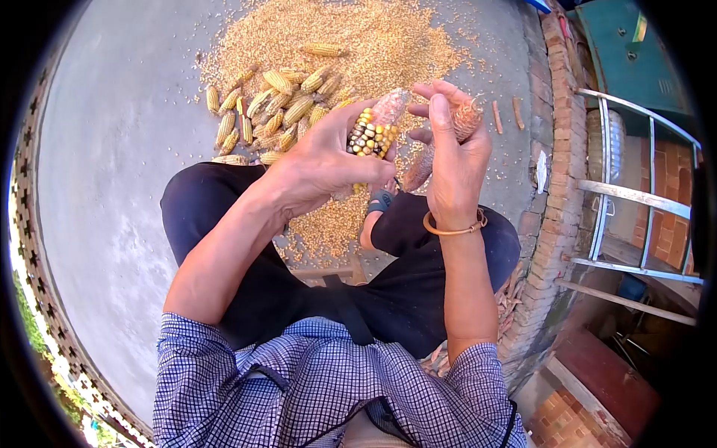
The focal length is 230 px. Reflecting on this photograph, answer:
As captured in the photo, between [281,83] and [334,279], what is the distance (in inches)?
20.13

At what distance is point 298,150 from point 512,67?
1.034 metres

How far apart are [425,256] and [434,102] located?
10.80 inches

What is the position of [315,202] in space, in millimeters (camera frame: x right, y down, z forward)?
(-40, -18, 208)

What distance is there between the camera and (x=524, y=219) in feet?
2.751

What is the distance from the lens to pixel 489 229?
29.9cm

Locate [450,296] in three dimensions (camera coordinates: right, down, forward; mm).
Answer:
(122, 100, 280)

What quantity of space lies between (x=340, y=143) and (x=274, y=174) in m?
0.060

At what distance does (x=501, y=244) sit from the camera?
28.9 centimetres

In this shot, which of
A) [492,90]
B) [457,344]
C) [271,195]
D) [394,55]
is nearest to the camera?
[271,195]

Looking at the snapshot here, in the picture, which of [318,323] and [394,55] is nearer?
[318,323]

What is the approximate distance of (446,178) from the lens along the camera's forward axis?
0.609ft

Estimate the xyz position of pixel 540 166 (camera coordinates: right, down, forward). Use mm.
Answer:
(829, -254, 787)

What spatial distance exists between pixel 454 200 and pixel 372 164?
0.079 metres

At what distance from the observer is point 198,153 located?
1.969ft

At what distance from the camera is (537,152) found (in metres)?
0.779

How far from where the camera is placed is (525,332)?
910mm

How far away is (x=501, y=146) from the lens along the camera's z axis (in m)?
0.742

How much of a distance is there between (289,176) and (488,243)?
279 millimetres

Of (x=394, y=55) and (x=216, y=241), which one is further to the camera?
(x=394, y=55)

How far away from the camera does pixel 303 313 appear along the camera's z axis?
358 millimetres

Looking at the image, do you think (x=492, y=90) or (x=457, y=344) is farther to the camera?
(x=492, y=90)

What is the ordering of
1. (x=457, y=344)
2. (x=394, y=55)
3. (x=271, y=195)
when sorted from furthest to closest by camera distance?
(x=394, y=55) → (x=457, y=344) → (x=271, y=195)
